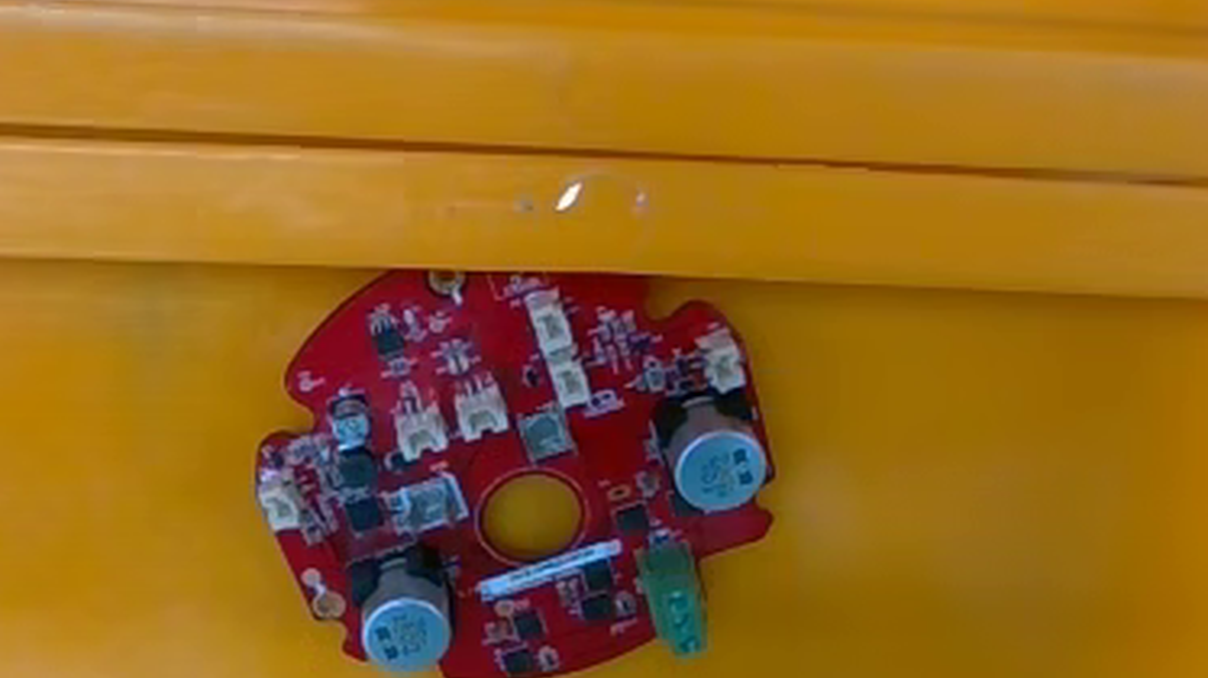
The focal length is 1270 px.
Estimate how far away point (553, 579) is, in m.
0.244
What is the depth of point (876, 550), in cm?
25.3
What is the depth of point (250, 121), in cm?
15.7
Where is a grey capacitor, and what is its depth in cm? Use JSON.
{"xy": [712, 460], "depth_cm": 21.8}
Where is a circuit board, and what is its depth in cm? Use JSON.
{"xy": [415, 411], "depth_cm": 22.5}
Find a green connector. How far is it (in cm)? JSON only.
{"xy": [670, 582], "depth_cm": 23.6}
